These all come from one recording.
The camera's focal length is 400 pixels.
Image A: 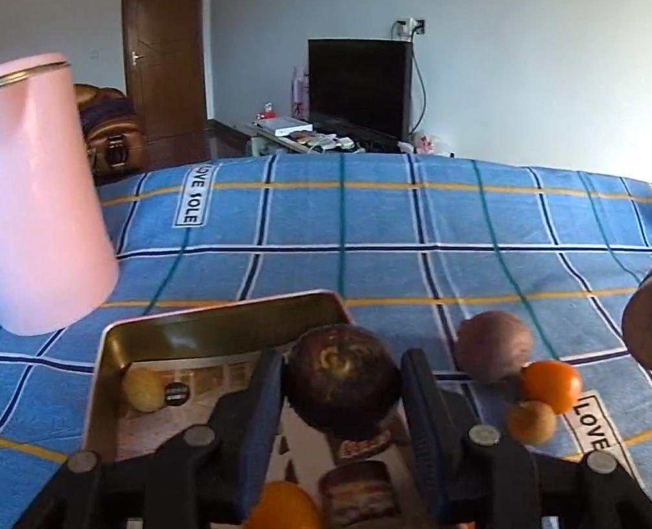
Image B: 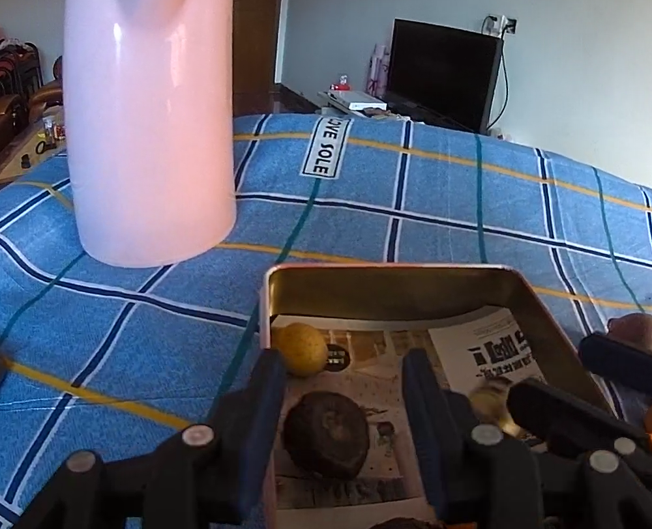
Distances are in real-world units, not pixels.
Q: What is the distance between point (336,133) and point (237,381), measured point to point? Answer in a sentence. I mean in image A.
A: Measured in 3D, the distance from point (336,133) to point (237,381) is 189.8 centimetres.
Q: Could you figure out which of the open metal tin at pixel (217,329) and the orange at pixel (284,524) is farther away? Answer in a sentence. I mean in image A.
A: Between the open metal tin at pixel (217,329) and the orange at pixel (284,524), the greater distance from the camera belongs to the open metal tin.
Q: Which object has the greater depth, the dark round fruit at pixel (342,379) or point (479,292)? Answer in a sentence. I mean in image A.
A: Of the two, the dark round fruit at pixel (342,379) and point (479,292), the farther is point (479,292).
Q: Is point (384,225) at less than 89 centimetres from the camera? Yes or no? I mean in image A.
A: yes
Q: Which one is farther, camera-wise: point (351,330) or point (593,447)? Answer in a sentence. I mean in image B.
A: Out of point (351,330) and point (593,447), the one further from the camera is point (351,330).
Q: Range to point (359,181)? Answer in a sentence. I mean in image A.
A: Measured from the camera, point (359,181) is 41.6 centimetres away.
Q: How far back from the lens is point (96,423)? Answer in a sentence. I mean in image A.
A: The camera depth at point (96,423) is 16.6 centimetres.
